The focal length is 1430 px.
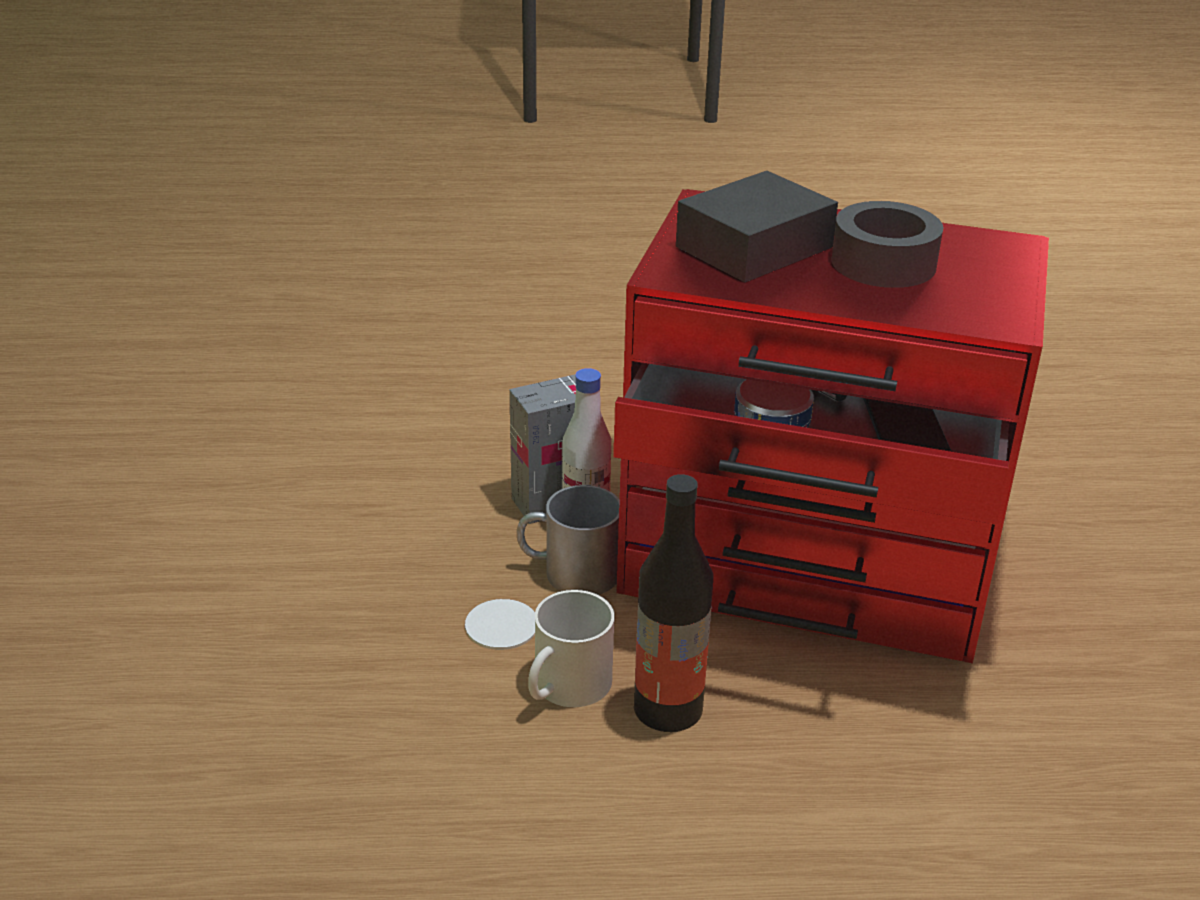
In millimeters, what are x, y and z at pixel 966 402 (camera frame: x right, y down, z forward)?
(370, -48, 1441)

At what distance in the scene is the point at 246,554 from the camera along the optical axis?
1773 mm

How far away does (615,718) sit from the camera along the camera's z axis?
1.549 metres

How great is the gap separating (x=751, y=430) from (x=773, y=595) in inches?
10.86

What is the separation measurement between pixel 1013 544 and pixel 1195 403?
1.622ft

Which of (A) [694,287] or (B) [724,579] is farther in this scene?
(B) [724,579]

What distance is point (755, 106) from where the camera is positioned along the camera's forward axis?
10.122 ft

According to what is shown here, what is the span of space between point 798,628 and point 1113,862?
42.5 centimetres

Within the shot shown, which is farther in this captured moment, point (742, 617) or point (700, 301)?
point (742, 617)

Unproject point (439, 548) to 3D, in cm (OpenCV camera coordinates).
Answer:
(-20.1, 12.3, 178.9)

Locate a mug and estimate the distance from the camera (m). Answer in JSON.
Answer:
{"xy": [578, 547], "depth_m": 1.675}

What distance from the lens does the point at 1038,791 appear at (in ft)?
4.832

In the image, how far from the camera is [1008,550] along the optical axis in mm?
1807

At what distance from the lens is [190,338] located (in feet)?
7.260

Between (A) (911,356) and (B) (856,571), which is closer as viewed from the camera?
(A) (911,356)

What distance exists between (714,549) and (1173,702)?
53.4cm

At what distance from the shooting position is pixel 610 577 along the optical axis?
1.718m

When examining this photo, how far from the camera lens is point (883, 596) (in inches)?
63.13
